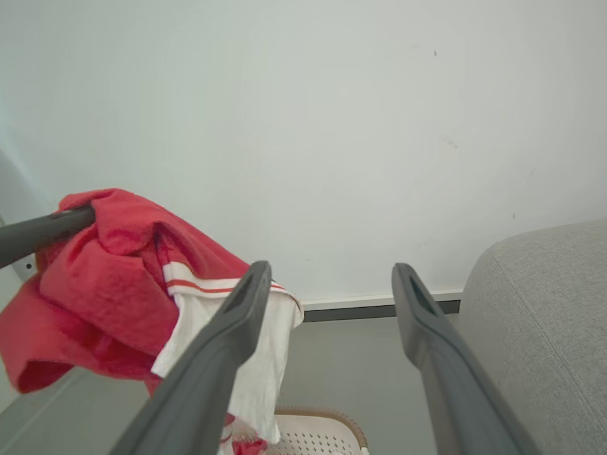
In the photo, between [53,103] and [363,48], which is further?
[53,103]

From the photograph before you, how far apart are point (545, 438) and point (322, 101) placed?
0.605m

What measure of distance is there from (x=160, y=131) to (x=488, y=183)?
70.8 cm

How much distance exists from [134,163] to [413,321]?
2.718 ft

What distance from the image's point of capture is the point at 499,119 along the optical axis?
0.559m

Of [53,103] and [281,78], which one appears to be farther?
[53,103]

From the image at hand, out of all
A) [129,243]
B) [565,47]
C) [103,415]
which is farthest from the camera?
[103,415]

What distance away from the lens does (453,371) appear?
65 mm

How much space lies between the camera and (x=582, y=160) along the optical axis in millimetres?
549

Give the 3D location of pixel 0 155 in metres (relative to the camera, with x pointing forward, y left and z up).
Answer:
(0.853, 0.777, 0.184)

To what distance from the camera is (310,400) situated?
2.051 feet

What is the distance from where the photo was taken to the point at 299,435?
0.469m

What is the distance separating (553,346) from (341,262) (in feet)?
1.727

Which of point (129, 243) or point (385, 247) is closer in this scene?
point (129, 243)

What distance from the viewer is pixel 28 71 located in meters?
0.737

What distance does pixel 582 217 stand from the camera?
58.4cm

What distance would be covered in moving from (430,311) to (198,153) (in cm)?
72.1

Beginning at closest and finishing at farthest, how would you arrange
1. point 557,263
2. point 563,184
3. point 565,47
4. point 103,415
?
point 557,263 < point 565,47 < point 563,184 < point 103,415

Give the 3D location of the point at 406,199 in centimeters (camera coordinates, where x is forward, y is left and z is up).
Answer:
(66.1, -22.2, 6.1)

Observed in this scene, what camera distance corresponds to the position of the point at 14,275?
2.550 feet

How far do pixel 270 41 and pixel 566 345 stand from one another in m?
0.645

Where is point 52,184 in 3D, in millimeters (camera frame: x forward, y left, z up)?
(853, 644, 110)

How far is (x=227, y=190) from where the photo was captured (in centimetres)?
74.7
